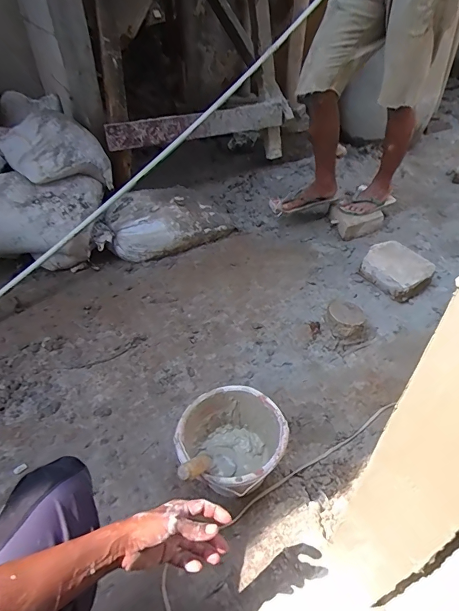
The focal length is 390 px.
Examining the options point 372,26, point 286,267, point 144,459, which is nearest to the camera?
point 144,459

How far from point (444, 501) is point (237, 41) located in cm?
220.5

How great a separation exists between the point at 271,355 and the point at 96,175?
980 mm

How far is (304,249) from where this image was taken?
1597 mm

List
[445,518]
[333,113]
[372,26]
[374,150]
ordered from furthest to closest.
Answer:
[374,150] → [333,113] → [372,26] → [445,518]

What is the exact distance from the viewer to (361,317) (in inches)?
46.50

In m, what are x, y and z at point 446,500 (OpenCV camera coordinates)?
(0.231, 0.207, 0.416)

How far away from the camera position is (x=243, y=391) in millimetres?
958

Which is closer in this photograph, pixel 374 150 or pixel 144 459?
pixel 144 459

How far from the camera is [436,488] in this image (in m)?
0.424

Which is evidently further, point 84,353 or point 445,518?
point 84,353

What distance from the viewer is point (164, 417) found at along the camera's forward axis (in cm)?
106.5

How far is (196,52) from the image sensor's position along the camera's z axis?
2.179 metres

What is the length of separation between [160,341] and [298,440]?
522 mm

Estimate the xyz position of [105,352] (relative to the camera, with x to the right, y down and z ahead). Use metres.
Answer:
(-0.391, 0.148, 1.224)

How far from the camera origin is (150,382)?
1150mm

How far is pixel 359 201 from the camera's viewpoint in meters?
1.646

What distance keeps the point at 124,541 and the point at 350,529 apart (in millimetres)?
365

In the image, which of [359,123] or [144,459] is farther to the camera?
[359,123]

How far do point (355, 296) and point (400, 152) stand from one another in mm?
611

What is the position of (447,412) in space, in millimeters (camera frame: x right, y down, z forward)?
(209, 102, 373)

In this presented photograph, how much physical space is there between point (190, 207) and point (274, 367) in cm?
77.2

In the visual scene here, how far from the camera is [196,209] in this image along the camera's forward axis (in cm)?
158.4
